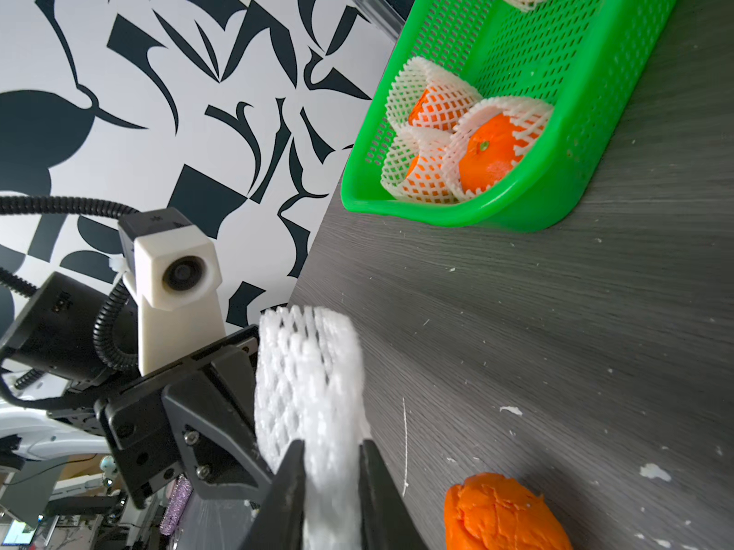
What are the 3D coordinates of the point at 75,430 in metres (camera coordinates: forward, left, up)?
(0.352, 0.370, -0.184)

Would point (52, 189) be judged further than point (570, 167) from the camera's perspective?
Yes

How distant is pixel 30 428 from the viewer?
12.60 inches

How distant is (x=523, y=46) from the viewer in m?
0.353

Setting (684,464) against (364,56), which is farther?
(364,56)

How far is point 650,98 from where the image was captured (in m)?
0.239

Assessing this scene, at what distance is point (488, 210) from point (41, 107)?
2.418ft

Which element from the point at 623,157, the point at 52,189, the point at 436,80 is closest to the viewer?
the point at 623,157

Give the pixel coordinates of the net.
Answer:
(309,381)

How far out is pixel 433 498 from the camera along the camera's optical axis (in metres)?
0.255

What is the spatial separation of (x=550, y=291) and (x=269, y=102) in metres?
0.640

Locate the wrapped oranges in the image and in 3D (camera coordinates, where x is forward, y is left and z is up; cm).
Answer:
(495,148), at (22.6, -8.8, 8.3)

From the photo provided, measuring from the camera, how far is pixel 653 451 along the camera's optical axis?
0.174 meters

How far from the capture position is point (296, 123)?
68.1 cm

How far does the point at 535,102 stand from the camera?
22.2cm

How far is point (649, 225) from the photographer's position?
0.697 ft

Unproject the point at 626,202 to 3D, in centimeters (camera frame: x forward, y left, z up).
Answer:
(22.7, -17.3, 4.6)

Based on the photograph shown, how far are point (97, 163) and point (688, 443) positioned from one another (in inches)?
31.80

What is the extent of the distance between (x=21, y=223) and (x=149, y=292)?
0.664 metres
